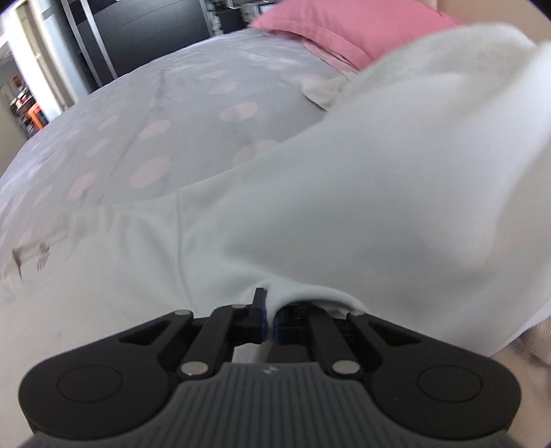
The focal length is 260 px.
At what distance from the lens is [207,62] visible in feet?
2.247

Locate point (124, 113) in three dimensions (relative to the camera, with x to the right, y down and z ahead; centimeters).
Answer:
(-39.5, -32.1, 55.4)

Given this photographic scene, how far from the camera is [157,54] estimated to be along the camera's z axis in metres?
1.626

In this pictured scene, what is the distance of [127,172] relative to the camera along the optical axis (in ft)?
1.196

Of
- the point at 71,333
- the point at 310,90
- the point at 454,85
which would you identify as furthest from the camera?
the point at 310,90

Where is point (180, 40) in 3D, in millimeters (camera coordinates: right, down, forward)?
(-768, -1616, 1617)

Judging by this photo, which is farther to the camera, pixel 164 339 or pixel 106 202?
pixel 106 202

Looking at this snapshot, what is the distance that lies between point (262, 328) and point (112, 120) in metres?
0.713

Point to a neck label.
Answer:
[33, 257]

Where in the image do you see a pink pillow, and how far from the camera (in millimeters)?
[344,24], 469 millimeters

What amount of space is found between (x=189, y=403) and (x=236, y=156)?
1.056ft

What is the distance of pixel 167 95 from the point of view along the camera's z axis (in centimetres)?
54.9

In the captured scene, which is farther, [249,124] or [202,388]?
[249,124]

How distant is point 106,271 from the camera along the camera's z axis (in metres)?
0.236

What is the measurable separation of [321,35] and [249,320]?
0.733 meters

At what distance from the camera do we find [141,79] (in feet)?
2.503

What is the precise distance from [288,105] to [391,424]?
0.441 meters

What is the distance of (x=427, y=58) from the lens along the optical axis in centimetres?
14.2

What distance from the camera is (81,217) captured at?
0.321 meters
